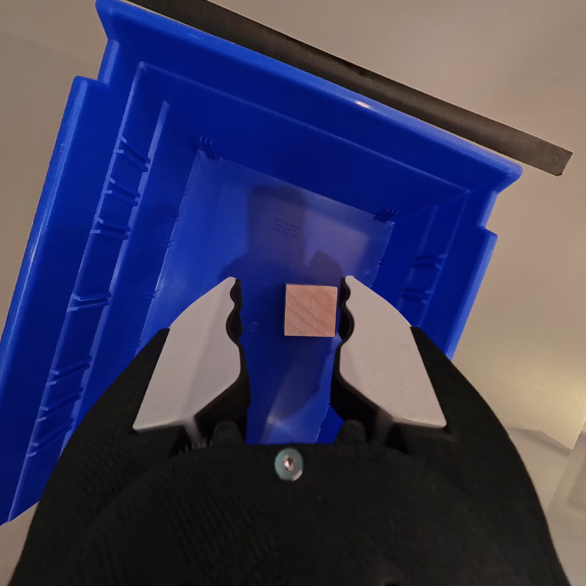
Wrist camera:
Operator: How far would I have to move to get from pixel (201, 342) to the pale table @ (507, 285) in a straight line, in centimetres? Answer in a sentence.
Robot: A straight line from pixel (201, 342) to the pale table @ (507, 285) would be 28.3 cm long.
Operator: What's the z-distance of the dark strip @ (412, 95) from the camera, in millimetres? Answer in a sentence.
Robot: The dark strip @ (412, 95) appears at a camera distance of 218 mm.
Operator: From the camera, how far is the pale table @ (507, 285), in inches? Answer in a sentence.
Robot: In this image, the depth of the pale table @ (507, 285) is roughly 9.3 in.
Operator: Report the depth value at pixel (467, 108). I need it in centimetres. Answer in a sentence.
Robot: The camera sees pixel (467, 108) at a depth of 22.1 cm.
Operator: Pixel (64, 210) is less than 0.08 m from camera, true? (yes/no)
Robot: No.
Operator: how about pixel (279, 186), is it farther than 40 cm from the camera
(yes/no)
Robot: No.
